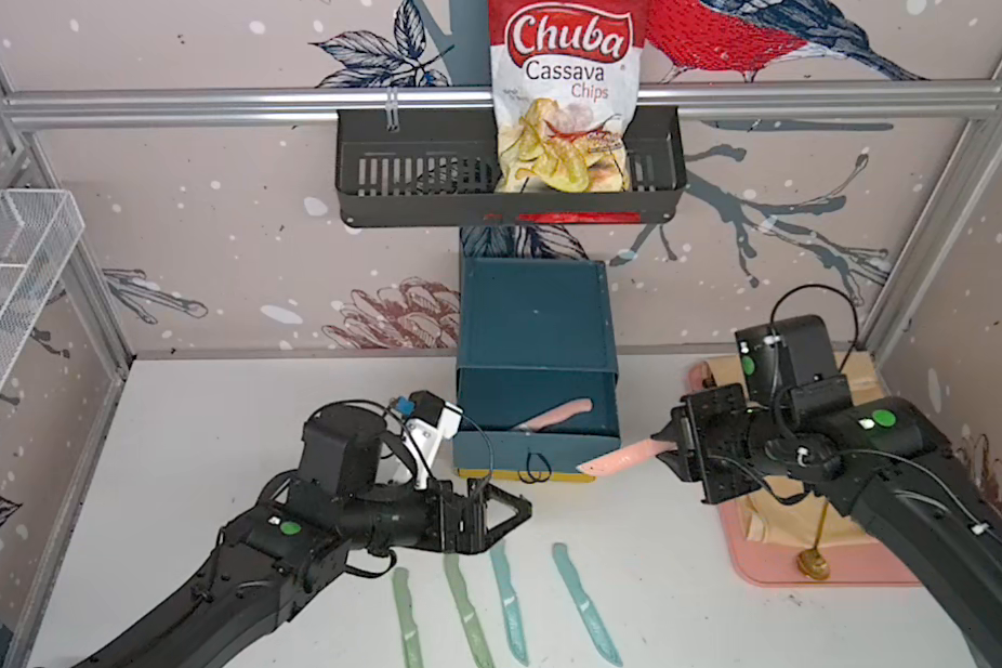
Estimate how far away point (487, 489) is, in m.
0.701
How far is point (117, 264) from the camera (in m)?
1.158
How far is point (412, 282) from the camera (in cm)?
120.2
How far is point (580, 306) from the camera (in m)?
0.972
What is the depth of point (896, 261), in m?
1.154
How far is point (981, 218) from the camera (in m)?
1.022
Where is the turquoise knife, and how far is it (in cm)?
(566, 564), 99.1 cm
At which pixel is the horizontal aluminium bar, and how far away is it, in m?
(17, 94), 0.944 m
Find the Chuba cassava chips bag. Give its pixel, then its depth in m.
(567, 49), 0.835 m
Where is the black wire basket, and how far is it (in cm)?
(401, 166), 95.8 cm
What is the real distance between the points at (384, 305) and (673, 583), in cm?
59.4
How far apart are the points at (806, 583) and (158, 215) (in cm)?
98.9
